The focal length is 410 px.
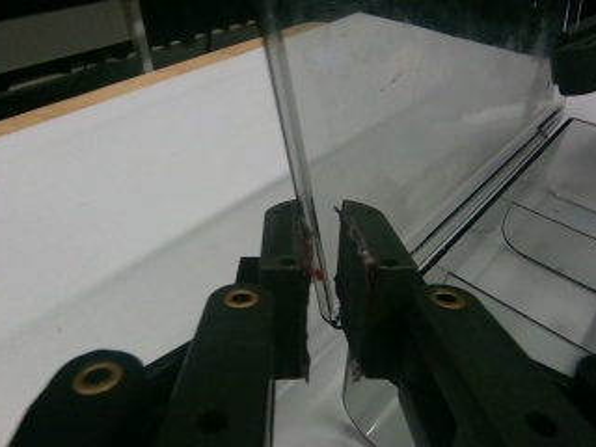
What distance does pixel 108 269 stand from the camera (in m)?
0.189

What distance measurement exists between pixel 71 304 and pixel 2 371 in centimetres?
3.5

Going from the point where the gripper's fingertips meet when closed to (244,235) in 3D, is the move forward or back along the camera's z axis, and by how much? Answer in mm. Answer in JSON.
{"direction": "forward", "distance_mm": 93}

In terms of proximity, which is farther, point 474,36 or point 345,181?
point 474,36

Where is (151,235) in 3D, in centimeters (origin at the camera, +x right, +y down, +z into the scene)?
(-7.6, 0.6, 20.6)

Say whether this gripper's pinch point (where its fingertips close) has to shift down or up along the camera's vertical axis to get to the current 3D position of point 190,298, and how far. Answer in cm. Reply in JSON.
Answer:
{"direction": "down", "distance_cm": 2.6}

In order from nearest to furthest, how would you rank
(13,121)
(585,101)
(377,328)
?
1. (377,328)
2. (13,121)
3. (585,101)

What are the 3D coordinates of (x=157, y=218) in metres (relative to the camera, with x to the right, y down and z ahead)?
(-0.076, -0.003, 0.216)

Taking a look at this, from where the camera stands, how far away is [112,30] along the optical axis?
4.753 ft

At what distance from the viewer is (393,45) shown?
110mm

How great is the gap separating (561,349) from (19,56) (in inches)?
68.69

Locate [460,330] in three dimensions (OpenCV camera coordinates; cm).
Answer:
(2.5, 1.6, 6.2)

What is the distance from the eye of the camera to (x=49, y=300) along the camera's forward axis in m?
0.174

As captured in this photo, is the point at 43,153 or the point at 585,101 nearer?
the point at 43,153

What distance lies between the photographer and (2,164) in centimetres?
25.3

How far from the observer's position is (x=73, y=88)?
175.7cm

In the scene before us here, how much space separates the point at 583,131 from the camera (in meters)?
0.210

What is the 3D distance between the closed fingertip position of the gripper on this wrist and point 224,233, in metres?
0.104

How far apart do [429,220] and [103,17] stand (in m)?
1.638

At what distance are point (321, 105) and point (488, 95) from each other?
0.367 ft

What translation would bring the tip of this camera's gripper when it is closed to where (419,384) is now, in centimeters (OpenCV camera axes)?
(1.6, 2.0, -4.4)

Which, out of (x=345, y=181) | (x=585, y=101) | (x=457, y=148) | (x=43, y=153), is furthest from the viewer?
(x=585, y=101)

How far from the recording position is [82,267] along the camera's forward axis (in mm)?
189

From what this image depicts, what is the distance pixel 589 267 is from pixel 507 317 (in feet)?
0.187

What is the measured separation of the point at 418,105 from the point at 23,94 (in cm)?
213.1

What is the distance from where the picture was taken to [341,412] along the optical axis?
0.462 ft
